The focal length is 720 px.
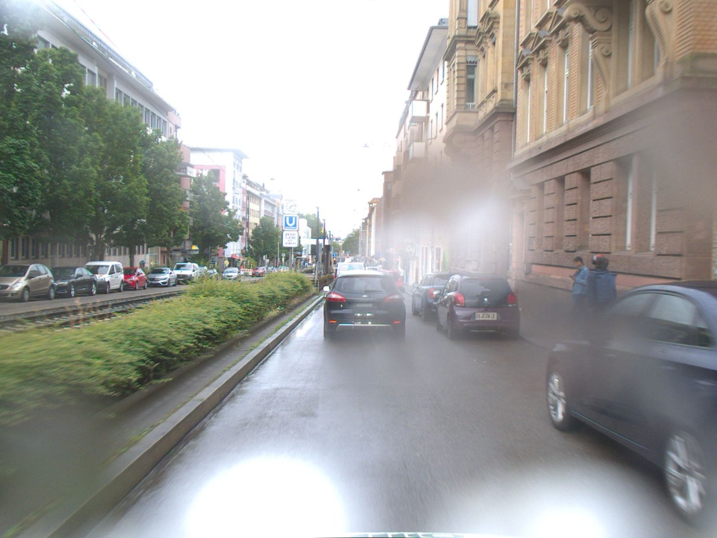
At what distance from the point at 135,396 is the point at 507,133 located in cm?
2406

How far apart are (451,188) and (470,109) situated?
11.6 meters

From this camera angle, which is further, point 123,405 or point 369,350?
point 369,350

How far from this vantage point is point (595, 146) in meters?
17.4

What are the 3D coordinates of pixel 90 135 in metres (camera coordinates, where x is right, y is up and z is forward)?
(-17.86, 8.51, 48.48)

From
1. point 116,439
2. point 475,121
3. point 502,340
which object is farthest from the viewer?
point 475,121

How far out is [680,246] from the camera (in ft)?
42.2

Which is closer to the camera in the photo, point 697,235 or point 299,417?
point 299,417

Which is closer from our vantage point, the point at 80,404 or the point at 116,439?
the point at 80,404

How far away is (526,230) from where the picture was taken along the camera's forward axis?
23.6 m

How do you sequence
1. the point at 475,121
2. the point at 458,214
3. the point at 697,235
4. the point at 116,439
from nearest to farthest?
1. the point at 116,439
2. the point at 697,235
3. the point at 475,121
4. the point at 458,214

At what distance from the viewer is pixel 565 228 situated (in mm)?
20266

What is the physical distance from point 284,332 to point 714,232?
8.77 m

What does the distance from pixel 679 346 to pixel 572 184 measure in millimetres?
15083

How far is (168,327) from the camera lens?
8264mm

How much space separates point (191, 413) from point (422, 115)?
50436 mm

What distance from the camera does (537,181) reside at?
2279cm

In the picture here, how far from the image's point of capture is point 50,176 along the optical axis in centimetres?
3930

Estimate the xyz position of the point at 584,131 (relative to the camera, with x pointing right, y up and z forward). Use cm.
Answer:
(551, 321, 1757)

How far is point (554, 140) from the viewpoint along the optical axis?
67.4 feet

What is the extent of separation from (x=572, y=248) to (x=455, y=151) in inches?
727

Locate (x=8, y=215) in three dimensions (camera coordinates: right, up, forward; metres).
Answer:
(-15.61, 2.29, 32.51)

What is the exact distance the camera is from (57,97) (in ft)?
128
